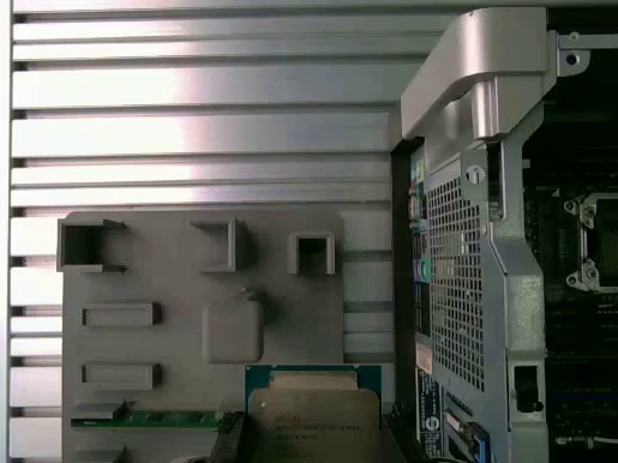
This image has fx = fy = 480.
1. What depth would a depth sensor at the camera report for the slatted worktop located at [202, 96]?
(A) 38.0 centimeters
(B) 54.0 centimeters
A
2. Distance of the grey parts holder located at [162, 341] from the lens?
(A) 18.2 centimeters
(B) 35.7 centimeters
(C) 25.5 centimeters
B
3. The memory stick located at [155, 419] is how far from the camera?
(A) 34.2 centimeters
(B) 22.0 centimeters
A
4. Please report the distance between the lens and the open computer case located at [468, 252].
(A) 25.4 centimeters
(B) 43.3 centimeters
(C) 125.4 centimeters
(D) 73.7 centimeters
A
5. Which is the more distant of the spot at pixel [372, 119] and the spot at pixel [330, 418]?
(A) the spot at pixel [372, 119]
(B) the spot at pixel [330, 418]
A
